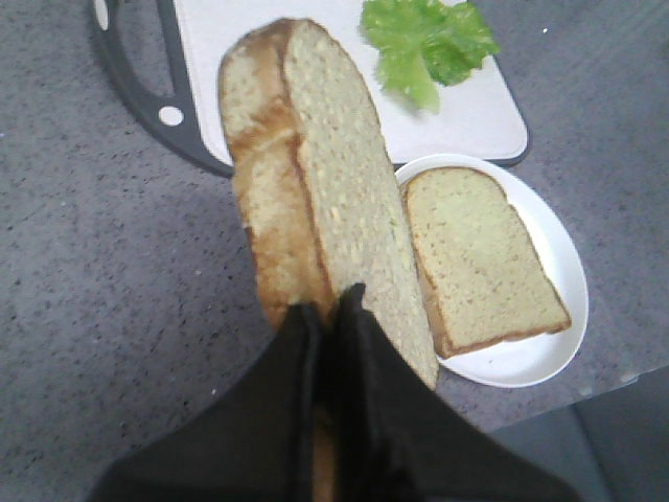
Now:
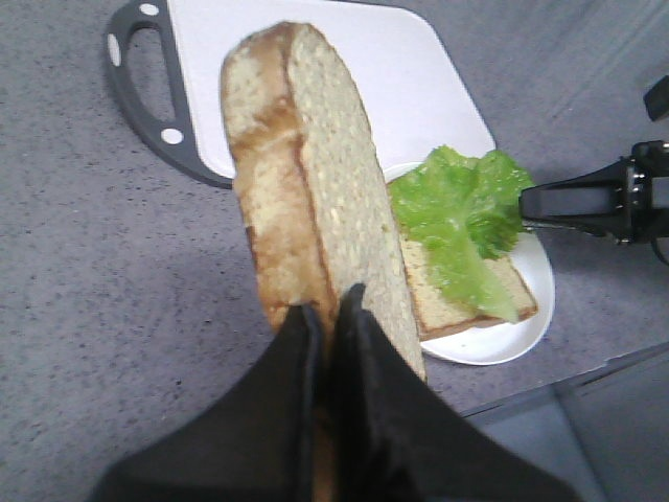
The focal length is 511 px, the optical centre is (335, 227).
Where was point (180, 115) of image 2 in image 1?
[179, 90]
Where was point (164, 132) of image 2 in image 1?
[162, 111]
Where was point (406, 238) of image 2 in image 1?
[431, 243]
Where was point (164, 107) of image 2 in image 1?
[161, 78]
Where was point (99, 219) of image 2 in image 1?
[91, 213]
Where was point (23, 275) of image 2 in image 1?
[3, 281]
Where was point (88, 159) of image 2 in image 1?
[75, 141]
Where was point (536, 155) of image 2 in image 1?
[570, 143]
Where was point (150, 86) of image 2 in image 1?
[148, 54]
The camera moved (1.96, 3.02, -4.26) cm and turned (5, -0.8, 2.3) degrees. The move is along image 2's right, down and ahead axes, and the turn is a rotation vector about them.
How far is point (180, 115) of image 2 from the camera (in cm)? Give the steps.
In image 1: (179, 90)
Lens distortion: small
Corrected for the turn = (179, 90) rotated by (-5, 0.8, -2.3) degrees = (185, 143)
Disparity in y = 143 − 115 = 28 px
Pixels from centre = 143 − 227 = -84 px
Depth = (focal length × move down − pixels from centre × move ahead) ÷ disparity = (511 × 3.02 − (-84) × (-4.26)) ÷ 28 = (1543.22 − 357.84) ÷ 28 = 1185.38 ÷ 28 = 42.3 cm
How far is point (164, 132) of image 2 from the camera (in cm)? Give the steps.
In image 1: (162, 111)
Lens distortion: small
Corrected for the turn = (162, 111) rotated by (-5, 0.8, -2.3) degrees = (169, 164)
Disparity in y = 164 − 132 = 32 px
Pixels from centre = 164 − 227 = -63 px
Depth = (focal length × move down − pixels from centre × move ahead) ÷ disparity = (511 × 3.02 − (-63) × (-4.26)) ÷ 32 = (1543.22 − 268.38) ÷ 32 = 1274.84 ÷ 32 = 39.8 cm
